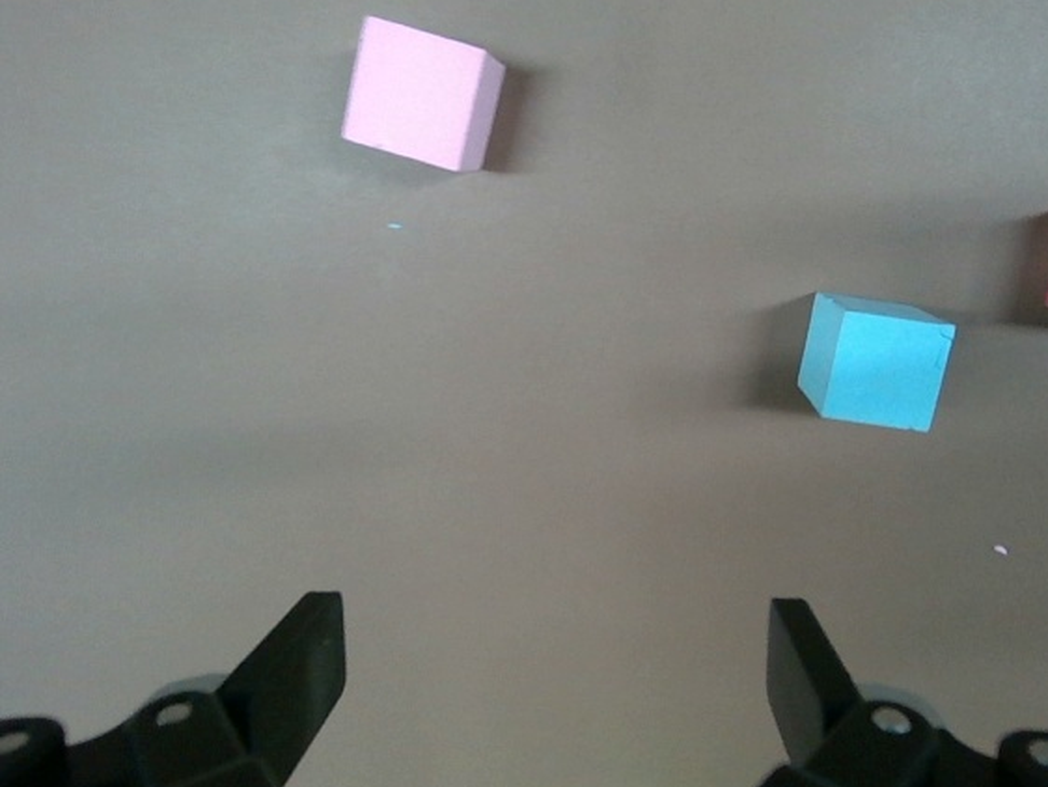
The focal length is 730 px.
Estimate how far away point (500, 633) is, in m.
0.499
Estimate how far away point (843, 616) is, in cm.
48.6
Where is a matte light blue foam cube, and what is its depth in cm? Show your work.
Pixel: (877, 357)
Endpoints: (806, 349), (943, 376)
Size in the image = sqrt((943 - 806)^2 + (376 - 349)^2) = 140 px
Actual size: about 7.5 cm
Depth = focal length * actual size / size in the image = 730 * 7.5 / 140 = 39.1 cm
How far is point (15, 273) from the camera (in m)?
0.446
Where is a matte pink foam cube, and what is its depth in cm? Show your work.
Pixel: (424, 90)
Endpoints: (405, 155), (439, 36)
Size in the image = sqrt((439 - 405)^2 + (155 - 36)^2) = 124 px
Actual size: about 5.8 cm
Depth = focal length * actual size / size in the image = 730 * 5.8 / 124 = 34.1 cm
